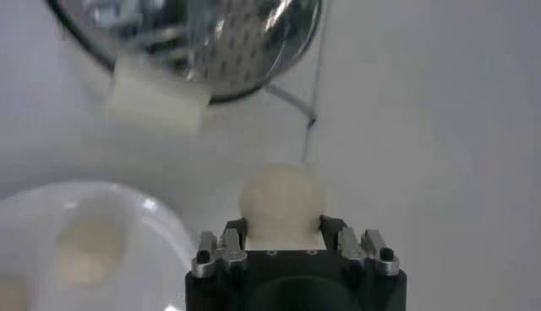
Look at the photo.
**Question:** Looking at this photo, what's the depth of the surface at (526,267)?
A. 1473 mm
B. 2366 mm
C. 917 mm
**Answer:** C. 917 mm

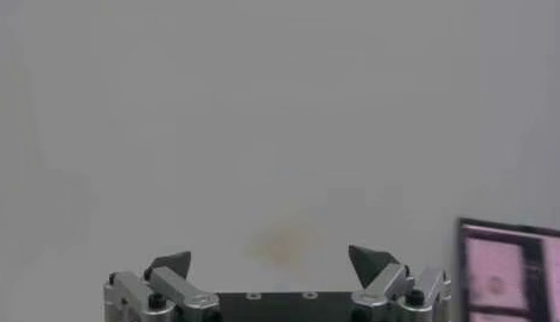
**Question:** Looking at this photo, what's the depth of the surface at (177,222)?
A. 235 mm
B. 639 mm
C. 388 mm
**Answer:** B. 639 mm

